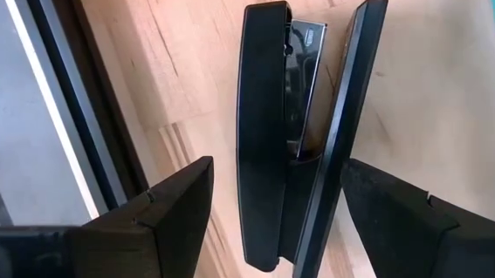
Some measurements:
**Could you work out how far sideways the hand must move to line up with the black stapler @ (281,132), in m?**
left 0.001 m

**In the picture from the camera on the wrist, what's the up/down difference between the black stapler @ (281,132) and the gripper's direction line, in m?**
up 0.016 m

